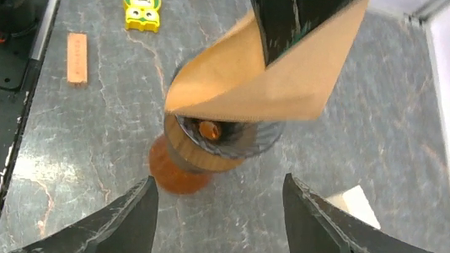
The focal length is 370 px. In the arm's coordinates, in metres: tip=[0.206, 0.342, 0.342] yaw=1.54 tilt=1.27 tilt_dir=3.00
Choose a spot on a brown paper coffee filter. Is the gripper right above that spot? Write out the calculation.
Brown paper coffee filter: pixel (227, 89)
Spot straight below the gripper: (129, 248)
Error right in the picture ≈ 0.020 m
Error up in the picture ≈ 0.071 m
Picture right, in the arm's axes = (cos(yaw), sin(yaw)) = (cos(1.54), sin(1.54)) = (0.031, 1.000)
Picture up, in the arm's axes = (-sin(yaw), cos(yaw)) = (-1.000, 0.031)
Move = error right · picture right + error up · picture up = 0.020 · (0.031, 1.000) + 0.071 · (-1.000, 0.031) = (-0.070, 0.022) m
New position = tip + move = (0.206, 0.342) + (-0.070, 0.022) = (0.136, 0.364) m
Length of the move = √((-0.070)² + 0.022²) = 0.073 m
Lined up (within 0.02 m)? 0.073 ≥ 0.02, so no
